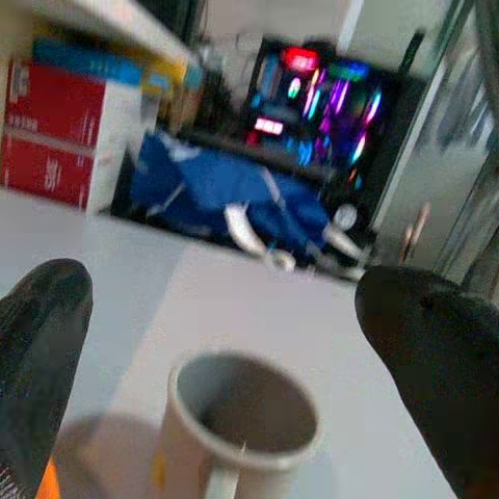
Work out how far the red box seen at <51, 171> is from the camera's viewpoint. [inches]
25.8 inches.

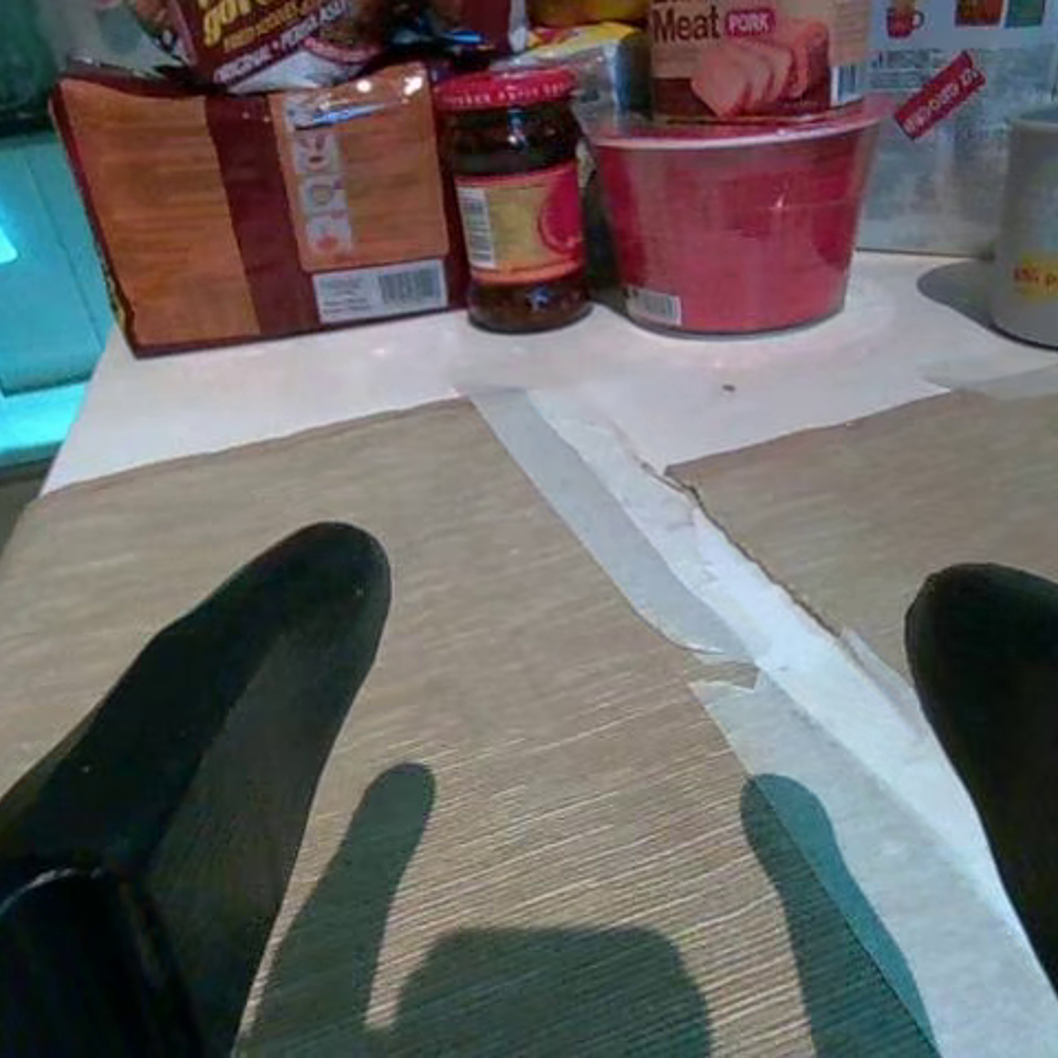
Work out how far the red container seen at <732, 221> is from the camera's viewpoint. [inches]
13.8 inches.

